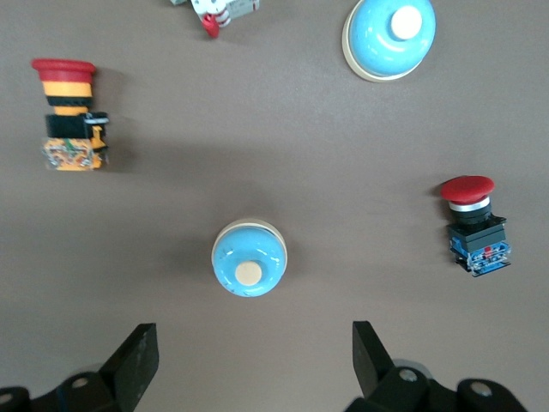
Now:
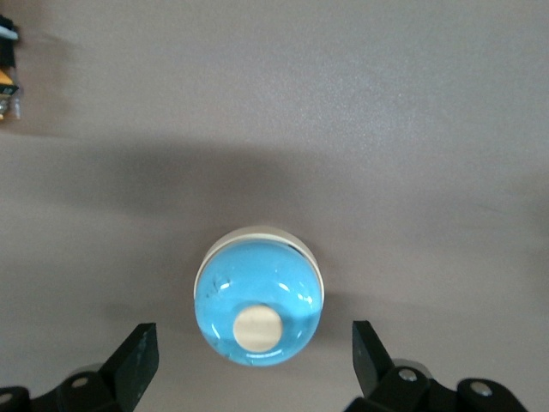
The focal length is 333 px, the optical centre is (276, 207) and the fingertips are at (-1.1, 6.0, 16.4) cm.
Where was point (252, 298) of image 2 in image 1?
[245, 258]
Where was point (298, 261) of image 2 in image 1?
[270, 238]
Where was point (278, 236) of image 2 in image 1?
[259, 224]
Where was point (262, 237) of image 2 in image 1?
[251, 225]
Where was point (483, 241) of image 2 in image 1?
[380, 221]
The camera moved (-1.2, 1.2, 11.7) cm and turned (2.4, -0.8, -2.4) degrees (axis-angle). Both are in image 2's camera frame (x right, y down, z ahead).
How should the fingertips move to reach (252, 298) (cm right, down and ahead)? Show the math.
Same point in image 1: (245, 258)
Lens distortion: small
With the camera's turn undone = (245, 258) rotated by (-2.4, 0.8, 2.4) degrees = (247, 271)
Shift in y = 271 − 298 = -27 px
Pixels from centre = 271 − 207 = 64 px
Depth = (focal length × move down − pixels from centre × move ahead) ÷ shift = (333 × 1.2 − 64 × 11.7) ÷ (-27) = (399.6 − 748.8) ÷ (-27) = -349.2 ÷ (-27) = 12.9 cm
Right of the camera = (x − centre x) × depth ÷ focal length = (252 − 276) × 12.9 ÷ 333 = -0.9 cm
Down from the camera = (y − centre y) × depth ÷ focal length = (298 − 207) × 12.9 ÷ 333 = 3.5 cm
From the fingertips = (right, down, depth) − fingertips = (-0.9, 3.5, 12.9) − (-1.1, 6.0, 16.4) = (0.2, -2.5, -3.5) cm
Is that point where the fingertips would close? no
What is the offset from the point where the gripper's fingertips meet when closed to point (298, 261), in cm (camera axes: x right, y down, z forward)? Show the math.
Same point in image 1: (270, 238)
Lens distortion: small
With the camera's turn undone = (270, 238) rotated by (-2.4, 0.8, 2.4) degrees = (273, 252)
Shift in x = 273 − 298 = -25 px
Pixels from centre = 273 − 276 = -3 px
Depth = (focal length × move right − pixels from centre × move ahead) ÷ shift = (333 × (-1.2) − (-3) × 11.7) ÷ (-25) = (-399.6 − (-35.1)) ÷ (-25) = -364.5 ÷ (-25) = 14.6 cm
Right of the camera = (x − centre x) × depth ÷ focal length = (298 − 276) × 14.6 ÷ 333 = 1.0 cm
Down from the camera = (y − centre y) × depth ÷ focal length = (261 − 207) × 14.6 ÷ 333 = 2.4 cm
From the fingertips = (right, down, depth) − fingertips = (1.0, 2.4, 14.6) − (-1.1, 6.0, 16.4) = (2.1, -3.6, -1.8) cm
Is that point where the fingertips would close? no
